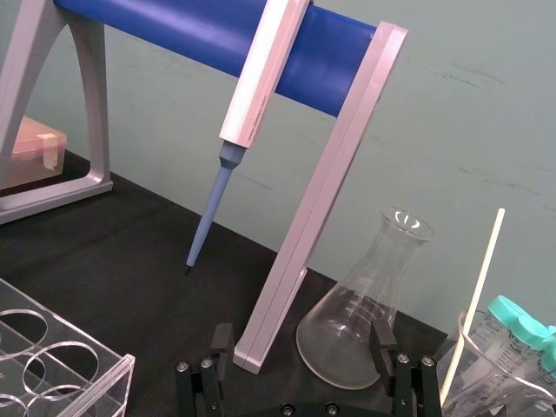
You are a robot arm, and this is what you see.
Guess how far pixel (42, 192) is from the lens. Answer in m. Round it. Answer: 0.37m
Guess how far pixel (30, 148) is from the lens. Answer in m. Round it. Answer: 0.39m
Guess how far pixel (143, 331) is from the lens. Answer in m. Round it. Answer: 0.28m
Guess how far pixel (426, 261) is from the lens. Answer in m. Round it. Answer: 0.65m
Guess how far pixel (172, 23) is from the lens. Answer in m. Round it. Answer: 0.27m
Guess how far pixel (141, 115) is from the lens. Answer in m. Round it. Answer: 0.77m
